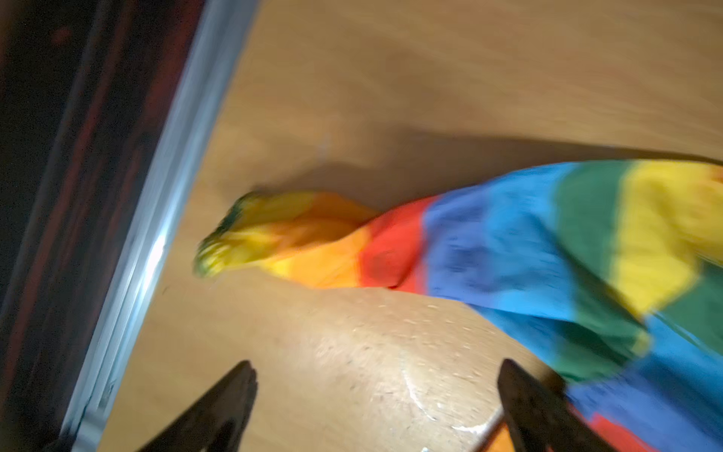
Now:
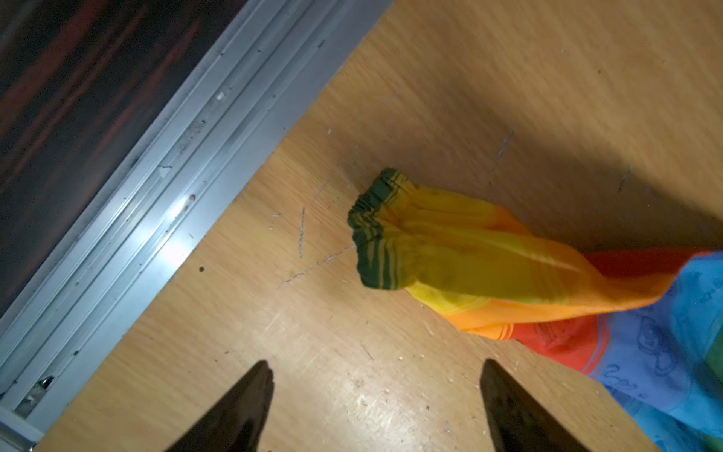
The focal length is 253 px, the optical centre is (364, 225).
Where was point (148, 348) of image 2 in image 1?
[150, 346]
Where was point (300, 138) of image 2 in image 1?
[198, 193]
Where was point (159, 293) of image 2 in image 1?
[148, 311]
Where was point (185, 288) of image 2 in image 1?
[160, 303]
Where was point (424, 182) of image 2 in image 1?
[277, 193]
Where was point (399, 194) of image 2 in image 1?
[258, 206]
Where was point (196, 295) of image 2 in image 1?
[166, 306]
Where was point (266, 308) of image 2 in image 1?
[207, 303]
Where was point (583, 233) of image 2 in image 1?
[403, 188]
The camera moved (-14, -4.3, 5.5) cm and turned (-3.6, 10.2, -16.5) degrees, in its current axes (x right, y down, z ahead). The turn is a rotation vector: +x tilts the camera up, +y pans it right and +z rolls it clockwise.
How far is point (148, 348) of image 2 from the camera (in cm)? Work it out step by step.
Match in image 1: (150, 346)
Lens distortion: small, but non-square pixels can throw off triangulation
Depth ≈ 15.1 cm
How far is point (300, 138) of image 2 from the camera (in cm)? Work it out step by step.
Match in image 1: (198, 193)
Lens distortion: small
Without the rotation = (198, 193) rotated by (3.6, -10.2, 16.5) degrees = (143, 110)
Parallax in x = 143 − 300 = -157 px
Pixels from centre = 143 − 364 = -221 px
Depth = (focal length × move right − pixels from centre × move ahead) / parallax = (253 × (-14) − (-221) × 5.5) / (-157) = (-3542 − (-1215.5)) / (-157) = -2326.5 / (-157) = 14.8 cm
